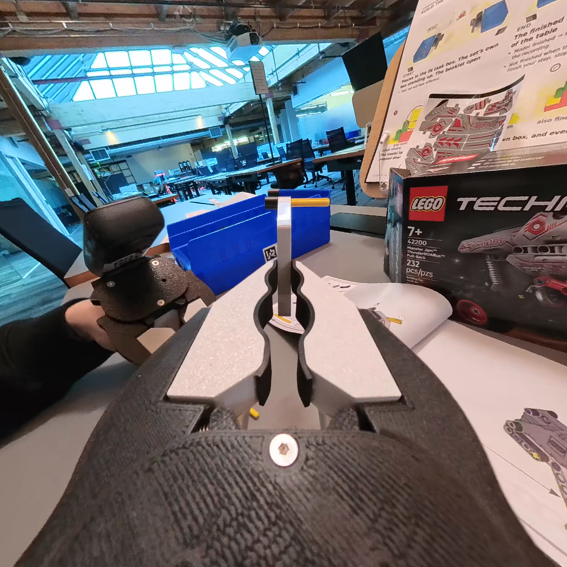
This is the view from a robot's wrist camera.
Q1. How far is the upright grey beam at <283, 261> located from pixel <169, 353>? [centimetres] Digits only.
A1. 7.8

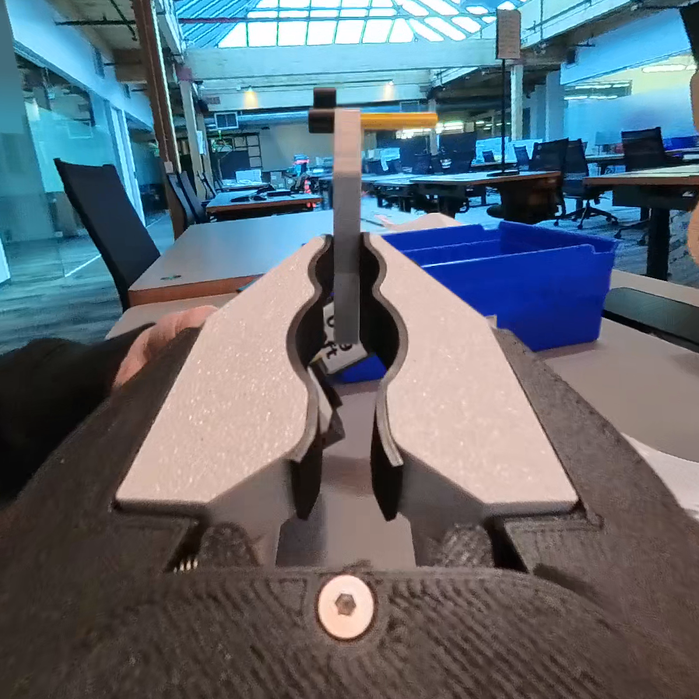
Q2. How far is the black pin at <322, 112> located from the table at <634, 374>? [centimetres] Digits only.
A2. 38.2

